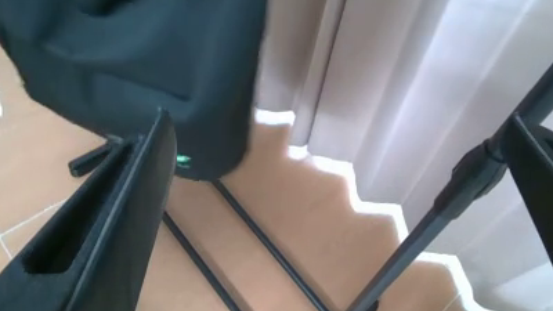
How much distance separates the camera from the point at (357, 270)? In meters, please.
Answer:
Approx. 1.17 m.
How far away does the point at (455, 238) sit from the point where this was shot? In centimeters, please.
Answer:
Approx. 112 cm.
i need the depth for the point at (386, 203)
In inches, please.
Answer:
Approx. 50 in.
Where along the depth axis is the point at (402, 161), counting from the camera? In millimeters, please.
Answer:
Approx. 1105 mm.
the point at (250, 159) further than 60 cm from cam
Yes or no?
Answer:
Yes.
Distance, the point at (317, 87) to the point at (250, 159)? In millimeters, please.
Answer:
Approx. 316 mm.
